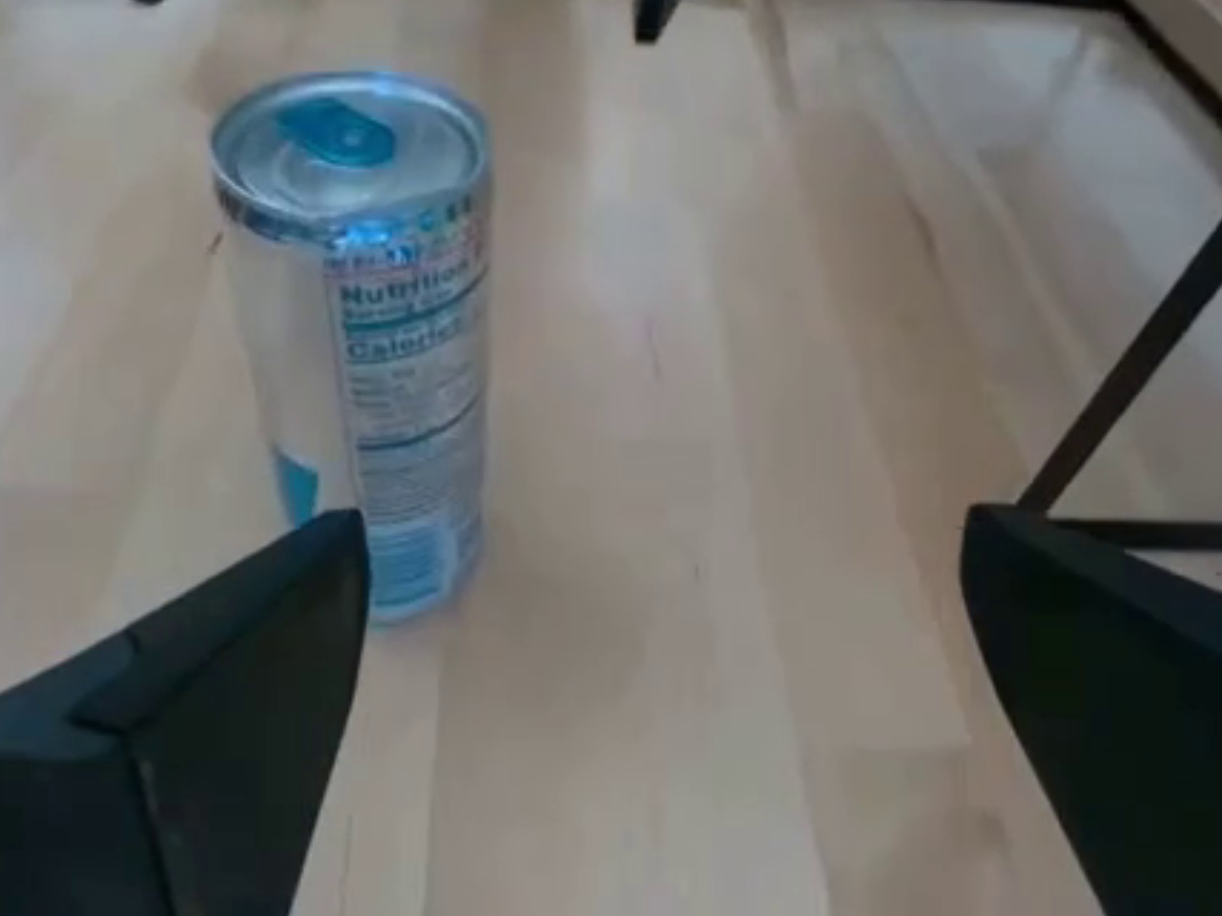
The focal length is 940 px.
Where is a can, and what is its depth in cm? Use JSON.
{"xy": [350, 150], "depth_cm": 17.4}
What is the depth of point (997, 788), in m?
0.23
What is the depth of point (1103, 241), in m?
0.40
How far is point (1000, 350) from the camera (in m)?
0.35
